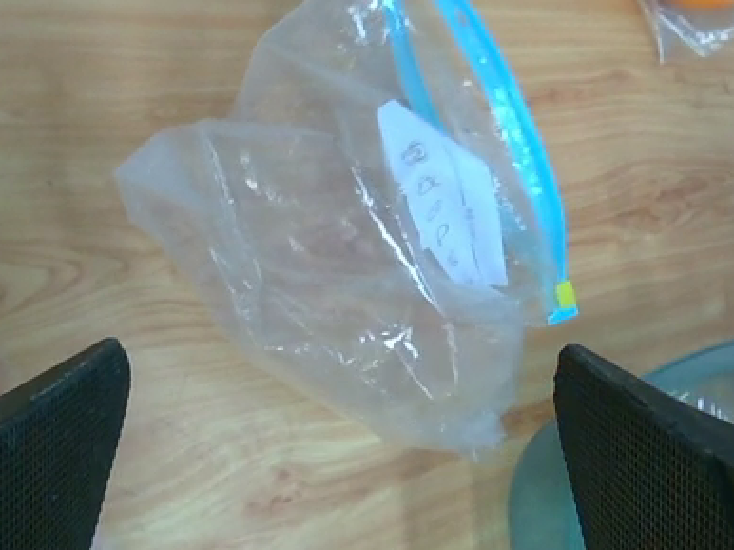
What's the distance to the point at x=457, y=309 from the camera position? 11.9 in
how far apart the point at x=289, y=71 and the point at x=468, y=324 4.8 in
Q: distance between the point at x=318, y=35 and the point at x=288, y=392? 6.0 in
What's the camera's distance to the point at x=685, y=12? 18.5 in
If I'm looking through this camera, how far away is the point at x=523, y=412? 16.0 in
